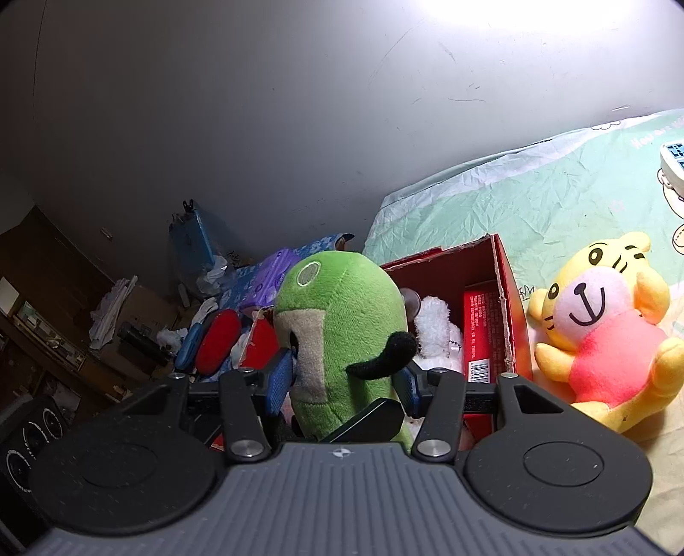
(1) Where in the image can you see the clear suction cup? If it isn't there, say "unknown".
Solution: unknown
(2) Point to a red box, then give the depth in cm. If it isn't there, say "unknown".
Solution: (505, 274), 21 cm
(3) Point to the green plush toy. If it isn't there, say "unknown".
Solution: (342, 334)
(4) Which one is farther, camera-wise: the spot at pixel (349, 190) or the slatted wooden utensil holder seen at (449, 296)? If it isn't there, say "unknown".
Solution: unknown
